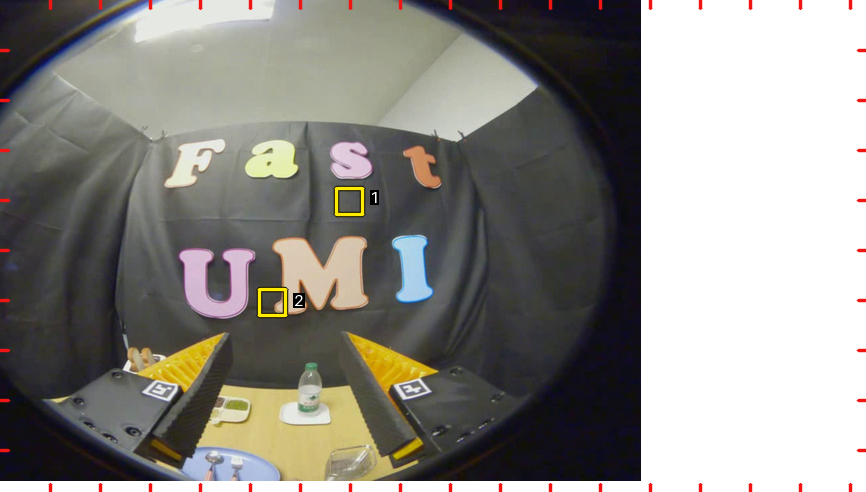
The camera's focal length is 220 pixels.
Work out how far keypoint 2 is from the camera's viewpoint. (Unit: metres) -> In camera coordinates, keypoint 2 has a depth of 0.745 m.
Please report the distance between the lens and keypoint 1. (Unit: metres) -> Relative to the camera, keypoint 1 sits at a depth of 0.887 m.
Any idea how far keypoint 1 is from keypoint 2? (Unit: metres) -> As the crow flies, keypoint 1 to keypoint 2 is 0.547 m.
